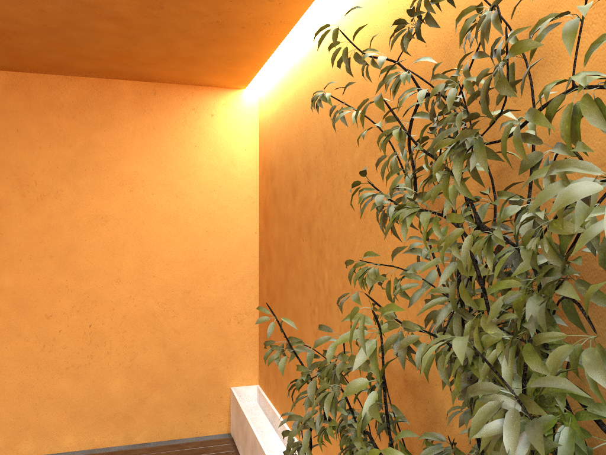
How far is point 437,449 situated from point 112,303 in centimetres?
349

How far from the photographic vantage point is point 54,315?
4163 mm

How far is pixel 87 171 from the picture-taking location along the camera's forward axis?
422 centimetres

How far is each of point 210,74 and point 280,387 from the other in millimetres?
2466

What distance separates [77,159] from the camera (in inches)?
165

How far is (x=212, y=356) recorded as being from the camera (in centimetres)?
453

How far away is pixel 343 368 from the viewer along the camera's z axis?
145 cm

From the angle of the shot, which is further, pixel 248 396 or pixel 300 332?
pixel 248 396

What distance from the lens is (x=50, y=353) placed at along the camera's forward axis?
4.16 m

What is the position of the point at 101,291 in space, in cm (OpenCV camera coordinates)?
(-164, 52, 426)

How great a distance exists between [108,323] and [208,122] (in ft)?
6.11

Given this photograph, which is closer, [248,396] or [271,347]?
[271,347]

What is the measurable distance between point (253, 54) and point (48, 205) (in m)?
2.02

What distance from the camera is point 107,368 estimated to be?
4284mm

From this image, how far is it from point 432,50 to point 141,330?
3.42 meters

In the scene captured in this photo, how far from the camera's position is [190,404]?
448 cm

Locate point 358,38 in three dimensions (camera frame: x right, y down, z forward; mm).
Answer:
(265, -893, 2487)

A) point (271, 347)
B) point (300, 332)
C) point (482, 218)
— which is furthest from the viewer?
point (300, 332)

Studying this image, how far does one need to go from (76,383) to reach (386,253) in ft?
10.4

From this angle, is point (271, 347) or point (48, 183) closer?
point (271, 347)

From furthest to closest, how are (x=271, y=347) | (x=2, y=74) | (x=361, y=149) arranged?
(x=2, y=74) → (x=361, y=149) → (x=271, y=347)

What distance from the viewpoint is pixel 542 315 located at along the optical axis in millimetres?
843

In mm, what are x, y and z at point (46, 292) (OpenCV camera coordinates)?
(-2026, 512, 4144)
